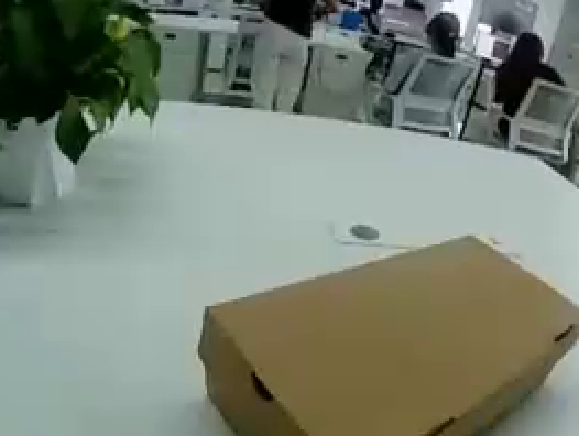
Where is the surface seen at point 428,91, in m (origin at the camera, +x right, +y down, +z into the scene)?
(0.801, -0.763, 2.603)

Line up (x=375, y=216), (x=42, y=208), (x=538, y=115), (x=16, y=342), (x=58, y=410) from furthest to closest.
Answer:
(x=538, y=115), (x=375, y=216), (x=42, y=208), (x=16, y=342), (x=58, y=410)

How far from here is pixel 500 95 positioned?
2.789 meters

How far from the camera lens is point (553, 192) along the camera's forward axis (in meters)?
0.943

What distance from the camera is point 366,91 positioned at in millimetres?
2991

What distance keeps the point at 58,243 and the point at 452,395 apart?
45.4 centimetres

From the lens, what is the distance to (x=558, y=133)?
2.733 m

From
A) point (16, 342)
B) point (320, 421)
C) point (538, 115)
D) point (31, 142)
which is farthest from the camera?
point (538, 115)

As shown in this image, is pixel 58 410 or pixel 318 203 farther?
pixel 318 203

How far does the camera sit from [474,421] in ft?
0.894

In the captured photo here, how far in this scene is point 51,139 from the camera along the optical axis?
0.540 metres

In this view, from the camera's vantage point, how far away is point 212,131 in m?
0.919

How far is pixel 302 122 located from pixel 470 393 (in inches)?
34.77

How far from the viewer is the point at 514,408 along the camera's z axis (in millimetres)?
359

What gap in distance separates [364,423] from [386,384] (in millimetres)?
37

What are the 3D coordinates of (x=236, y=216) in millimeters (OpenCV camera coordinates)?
(-71, -2, 616)

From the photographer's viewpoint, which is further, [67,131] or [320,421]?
[67,131]

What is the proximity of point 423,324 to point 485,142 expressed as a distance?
3071 mm

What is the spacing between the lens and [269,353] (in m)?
0.274

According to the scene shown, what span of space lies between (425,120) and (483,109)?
0.910m

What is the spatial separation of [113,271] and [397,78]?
251.4 centimetres

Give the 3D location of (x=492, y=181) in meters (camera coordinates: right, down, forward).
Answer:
(0.427, -0.081, 0.920)

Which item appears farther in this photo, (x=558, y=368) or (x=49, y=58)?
(x=49, y=58)
